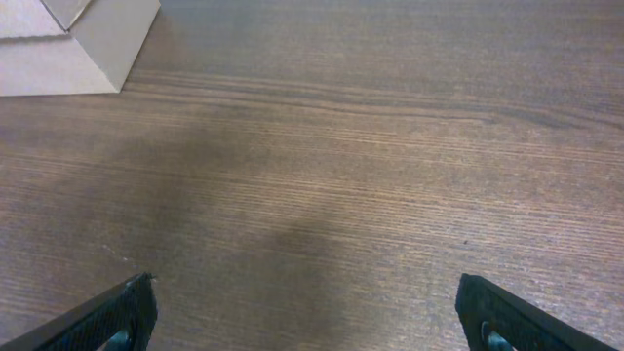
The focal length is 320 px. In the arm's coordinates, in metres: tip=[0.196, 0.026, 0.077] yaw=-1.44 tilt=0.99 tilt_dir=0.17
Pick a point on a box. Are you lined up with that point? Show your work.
Box: at (70, 39)
Spot straight below the gripper: (319, 326)
Error right in the picture ≈ -0.178 m
Error up in the picture ≈ 0.185 m
Picture right, in the arm's axes = (cos(yaw), sin(yaw)) = (cos(-1.44), sin(-1.44)) = (0.130, -0.991)
Picture up, in the arm's axes = (-sin(yaw), cos(yaw)) = (0.991, 0.130)
Move = error right * picture right + error up * picture up = -0.178 * (0.130, -0.991) + 0.185 * (0.991, 0.130) = (0.160, 0.200) m
Goal = tip + move = (0.196, 0.026) + (0.160, 0.200) = (0.356, 0.226) m
Distance to move = sqrt(0.160^2 + 0.200^2) = 0.256 m
Lined up (within 0.02 m)? 0.256 >= 0.02, so no
